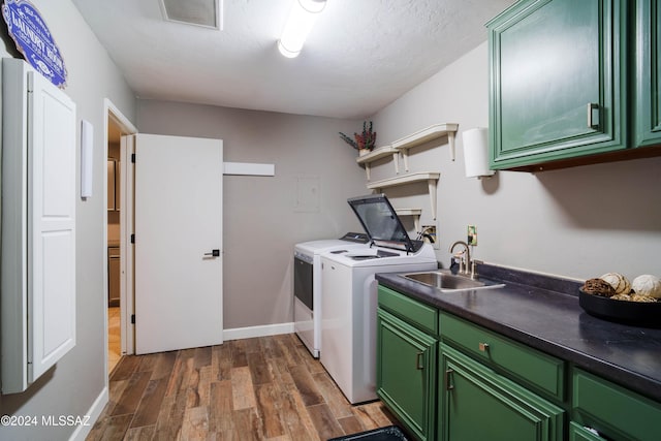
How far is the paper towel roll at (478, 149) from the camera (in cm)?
202.5
